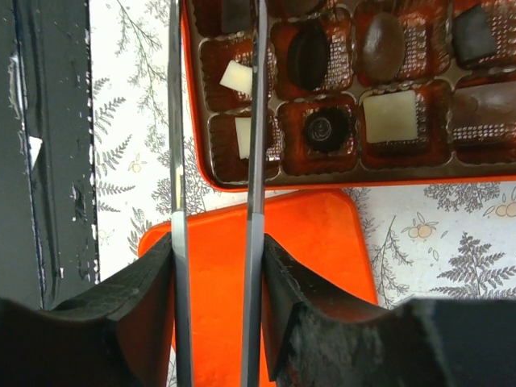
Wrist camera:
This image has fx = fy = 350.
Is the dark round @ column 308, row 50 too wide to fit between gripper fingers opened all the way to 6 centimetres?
No.
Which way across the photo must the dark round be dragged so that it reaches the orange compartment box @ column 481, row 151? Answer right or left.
Right.
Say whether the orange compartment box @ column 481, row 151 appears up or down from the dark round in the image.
Down.
